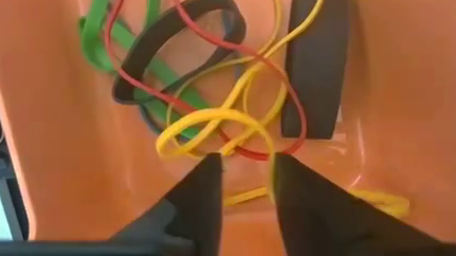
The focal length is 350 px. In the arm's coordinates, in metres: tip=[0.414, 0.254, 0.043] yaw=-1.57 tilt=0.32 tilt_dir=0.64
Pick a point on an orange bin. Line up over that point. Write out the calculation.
Orange bin: pixel (443, 126)
Spot straight below the gripper: (255, 146)
Offset right in the image ≈ 0.054 m
Offset up in the image ≈ 0.015 m
Image right, in the arm's axes = (cos(yaw), sin(yaw)) = (cos(-1.57), sin(-1.57)) = (0.001, -1.000)
Image up, in the arm's axes = (-sin(yaw), cos(yaw)) = (1.000, 0.001)
Move = offset right · image right + offset up · image up = 0.054 · (0.001, -1.000) + 0.015 · (1.000, 0.001) = (0.015, -0.054) m
New position = tip + move = (0.414, 0.254) + (0.015, -0.054) = (0.429, 0.200) m
Distance to move = √(0.015² + (-0.054)²) = 0.056 m
Lined up before the move (within 0.02 m)? 0.056 ≥ 0.02, so no
